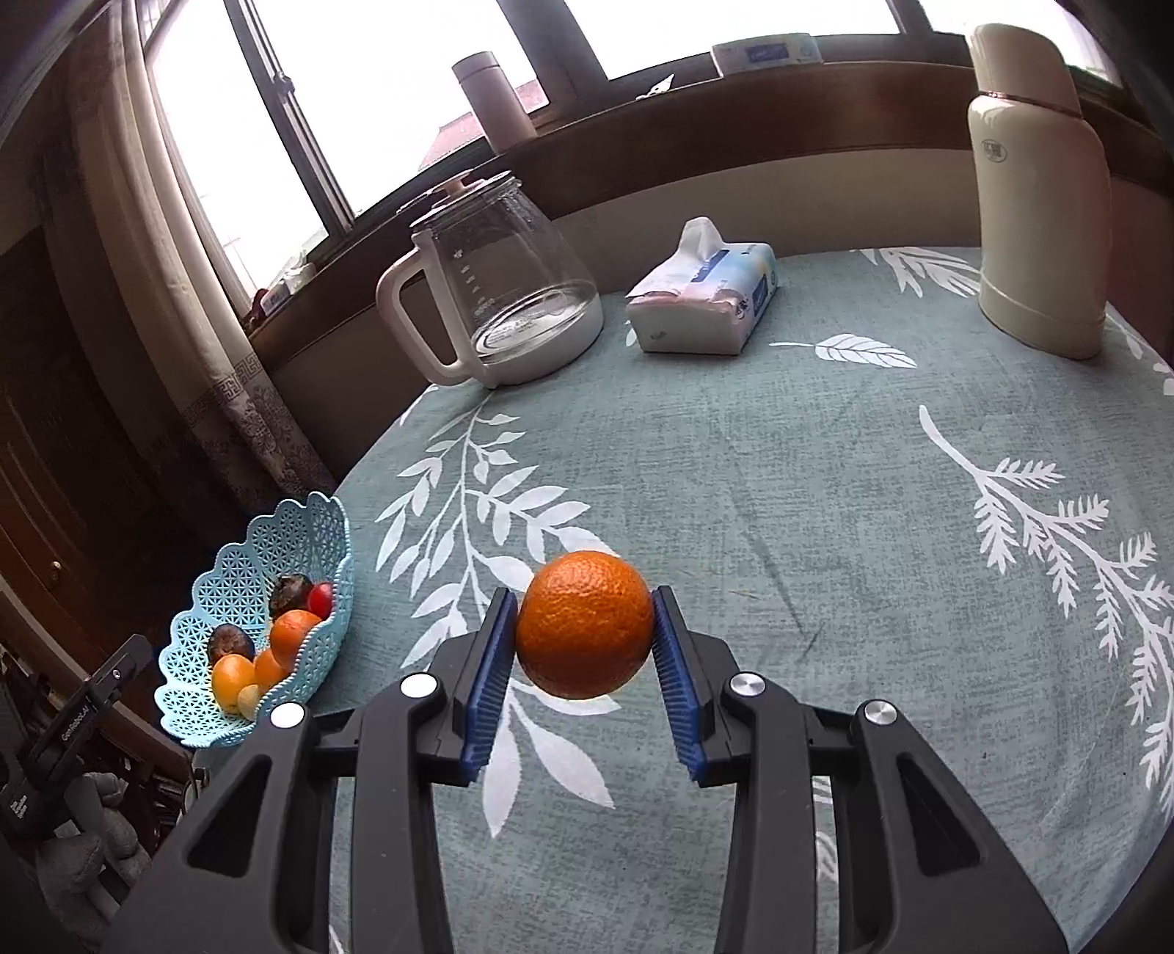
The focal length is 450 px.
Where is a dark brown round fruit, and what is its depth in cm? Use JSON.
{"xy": [230, 641], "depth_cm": 25.0}
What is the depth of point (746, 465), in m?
0.23
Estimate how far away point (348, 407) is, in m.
0.87
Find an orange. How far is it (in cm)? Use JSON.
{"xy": [585, 621], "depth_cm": 10.2}
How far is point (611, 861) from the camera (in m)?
0.12
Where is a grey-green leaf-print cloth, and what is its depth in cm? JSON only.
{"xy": [915, 508], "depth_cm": 16.8}
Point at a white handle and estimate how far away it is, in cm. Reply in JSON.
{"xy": [434, 369], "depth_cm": 39.2}
